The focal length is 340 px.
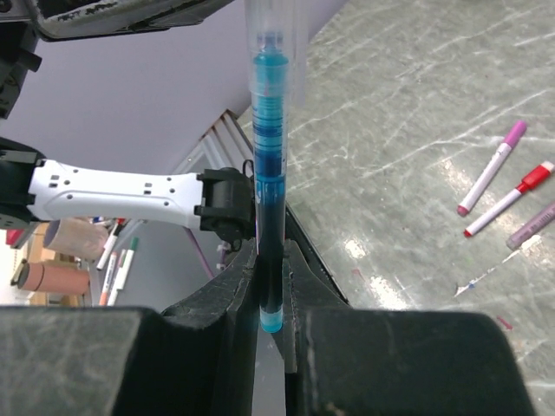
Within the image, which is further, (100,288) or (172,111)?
(100,288)

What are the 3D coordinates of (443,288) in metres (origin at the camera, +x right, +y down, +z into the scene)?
(0.181, 0.093, 0.385)

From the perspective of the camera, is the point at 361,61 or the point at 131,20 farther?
the point at 361,61

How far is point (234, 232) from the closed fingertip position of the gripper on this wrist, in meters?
0.312

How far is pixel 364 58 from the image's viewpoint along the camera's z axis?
0.556 meters

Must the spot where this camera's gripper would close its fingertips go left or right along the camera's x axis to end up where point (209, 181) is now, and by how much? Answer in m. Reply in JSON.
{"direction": "left", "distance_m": 0.092}

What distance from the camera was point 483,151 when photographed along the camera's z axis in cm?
40.5

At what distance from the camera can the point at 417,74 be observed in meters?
0.489

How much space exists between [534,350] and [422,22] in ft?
1.501

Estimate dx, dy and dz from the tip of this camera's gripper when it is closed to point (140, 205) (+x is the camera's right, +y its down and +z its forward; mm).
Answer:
(-170, -19, 265)

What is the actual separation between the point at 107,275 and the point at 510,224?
0.782 m

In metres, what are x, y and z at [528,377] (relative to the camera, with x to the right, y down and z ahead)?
(0.231, 0.162, 0.319)

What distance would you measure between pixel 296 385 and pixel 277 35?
0.077 m

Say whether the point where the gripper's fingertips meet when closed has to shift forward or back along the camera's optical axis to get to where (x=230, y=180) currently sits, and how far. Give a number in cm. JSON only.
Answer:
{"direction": "forward", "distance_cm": 30.1}

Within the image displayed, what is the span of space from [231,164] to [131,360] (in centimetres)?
64.4

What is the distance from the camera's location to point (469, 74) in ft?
1.456

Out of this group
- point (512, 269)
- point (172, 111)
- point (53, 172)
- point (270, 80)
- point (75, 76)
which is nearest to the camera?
point (270, 80)

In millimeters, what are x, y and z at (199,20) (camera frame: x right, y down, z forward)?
(-31, -68, 123)

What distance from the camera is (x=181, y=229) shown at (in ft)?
2.271

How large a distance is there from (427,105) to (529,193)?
17.5 centimetres

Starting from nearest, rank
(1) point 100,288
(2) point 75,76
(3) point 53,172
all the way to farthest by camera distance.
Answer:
(3) point 53,172, (2) point 75,76, (1) point 100,288

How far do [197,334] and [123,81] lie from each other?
0.652 m

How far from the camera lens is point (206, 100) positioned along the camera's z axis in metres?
0.686

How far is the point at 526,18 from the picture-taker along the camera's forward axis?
42.4cm

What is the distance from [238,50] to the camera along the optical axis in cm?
63.6

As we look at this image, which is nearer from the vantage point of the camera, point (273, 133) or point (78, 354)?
point (78, 354)

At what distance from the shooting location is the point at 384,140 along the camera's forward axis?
48.7 centimetres
